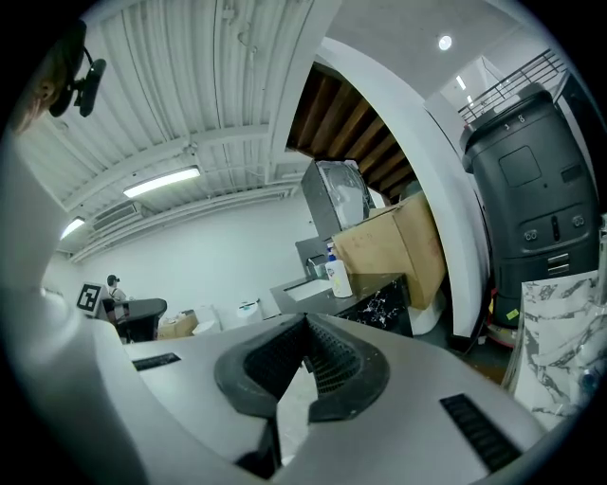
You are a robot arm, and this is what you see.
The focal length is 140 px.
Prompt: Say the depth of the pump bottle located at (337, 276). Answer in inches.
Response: 20.6 in

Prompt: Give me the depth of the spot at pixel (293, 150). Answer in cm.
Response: 205.8 cm

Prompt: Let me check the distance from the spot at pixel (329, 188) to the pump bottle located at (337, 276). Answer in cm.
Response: 106.8 cm

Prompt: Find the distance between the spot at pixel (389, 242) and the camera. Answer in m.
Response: 0.545 m

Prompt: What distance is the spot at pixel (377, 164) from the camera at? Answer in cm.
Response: 209.8 cm

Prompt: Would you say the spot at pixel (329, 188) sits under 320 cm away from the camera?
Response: yes

